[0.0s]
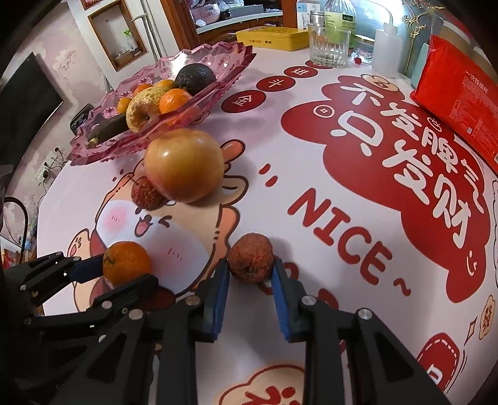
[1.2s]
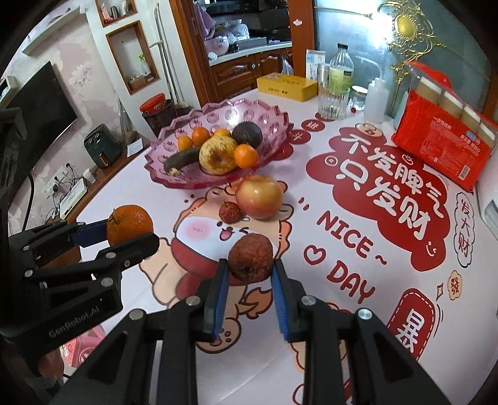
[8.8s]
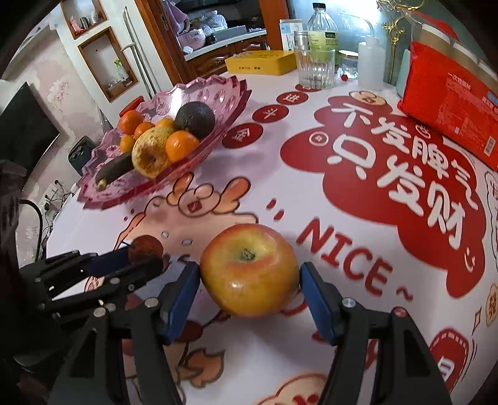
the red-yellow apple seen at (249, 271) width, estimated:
5.9cm.
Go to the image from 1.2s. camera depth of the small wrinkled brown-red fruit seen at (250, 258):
10.6cm.
